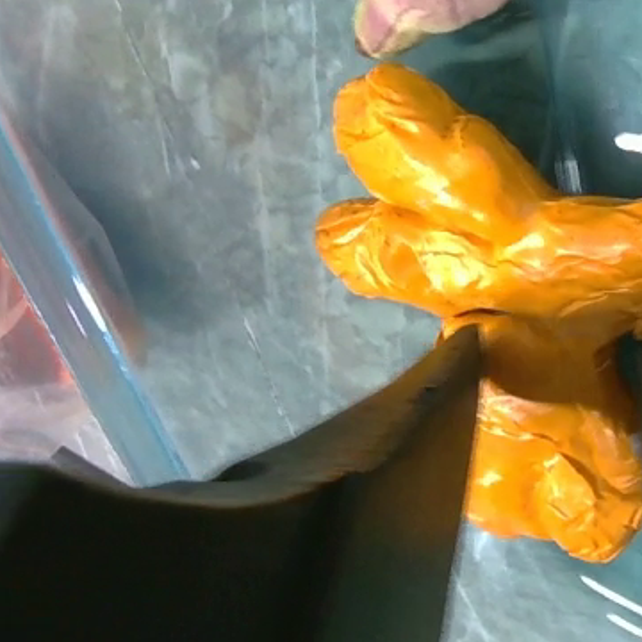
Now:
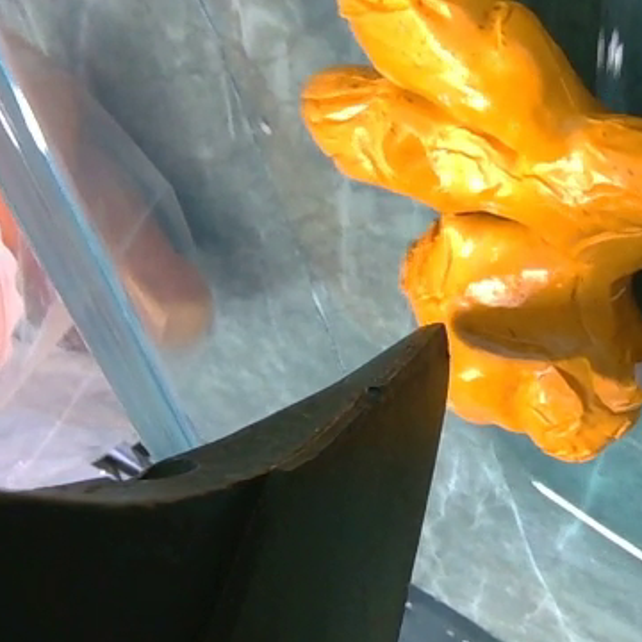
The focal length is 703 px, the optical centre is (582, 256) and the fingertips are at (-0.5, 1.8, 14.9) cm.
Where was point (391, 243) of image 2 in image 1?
[305, 261]
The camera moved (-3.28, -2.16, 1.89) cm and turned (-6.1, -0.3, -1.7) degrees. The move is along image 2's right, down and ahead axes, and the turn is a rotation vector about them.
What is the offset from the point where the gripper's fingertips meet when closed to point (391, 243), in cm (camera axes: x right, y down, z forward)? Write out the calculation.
Match in image 1: (305, 261)
Lens distortion: small
With the camera's turn undone = (305, 261) rotated by (6.1, 0.3, 1.7) degrees = (309, 178)
Parallax in x = 309 - 391 = -82 px
Pixels from centre = 309 - 582 = -273 px
Depth = (focal length × move right - pixels from centre × move ahead) / parallax = (703 × (-3.28) - (-273) × 1.89) / (-82) = (-2305.84 - (-515.97)) / (-82) = -1789.87 / (-82) = 21.8 cm
Right of the camera = (x - centre x) × depth / focal length = (391 - 582) × 21.8 / 703 = -5.9 cm
Down from the camera = (y - centre y) × depth / focal length = (243 - 256) × 21.8 / 703 = -0.4 cm
Offset = (right, down, depth) - fingertips = (-5.9, -0.4, 21.8) - (-0.5, 1.8, 14.9) = (-5.4, -2.2, 6.9) cm
Between the fingers? no
